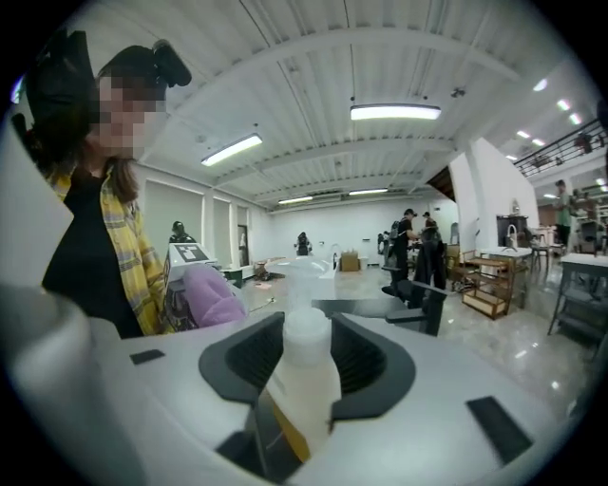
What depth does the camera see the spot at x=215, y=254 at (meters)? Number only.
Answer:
3.670
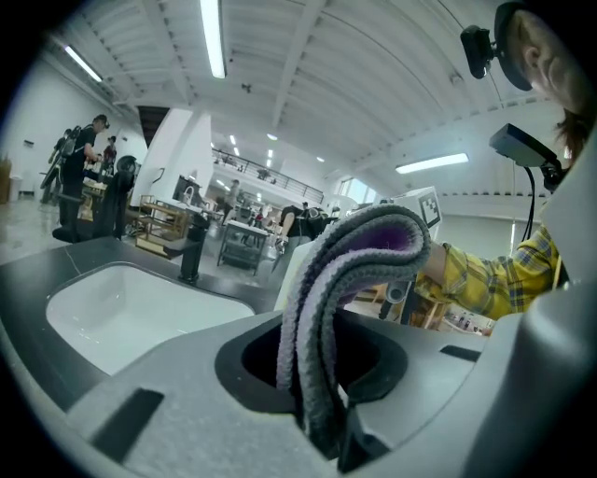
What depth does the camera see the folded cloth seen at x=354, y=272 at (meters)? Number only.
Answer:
0.077
